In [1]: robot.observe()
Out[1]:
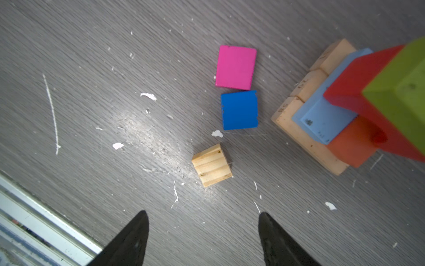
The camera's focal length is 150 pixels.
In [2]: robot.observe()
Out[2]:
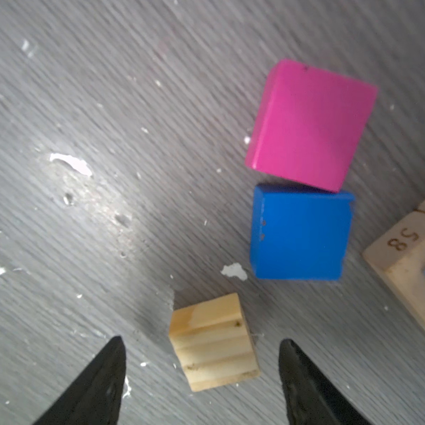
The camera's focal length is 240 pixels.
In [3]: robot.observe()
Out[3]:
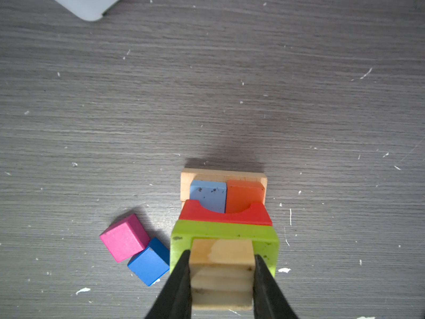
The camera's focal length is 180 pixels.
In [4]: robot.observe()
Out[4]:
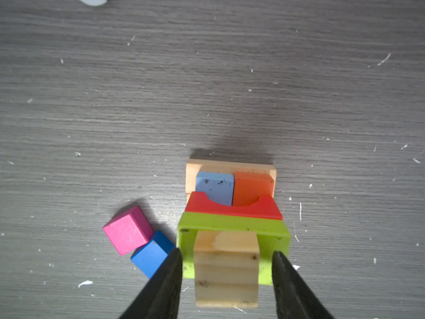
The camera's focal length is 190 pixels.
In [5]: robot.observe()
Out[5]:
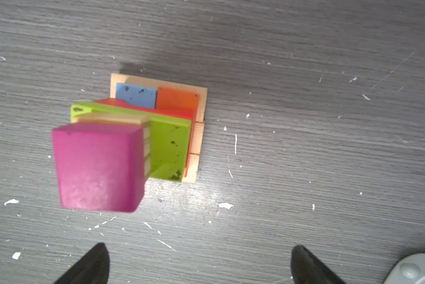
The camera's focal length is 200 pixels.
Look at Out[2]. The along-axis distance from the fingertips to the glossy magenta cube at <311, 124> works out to 0.4 inches.
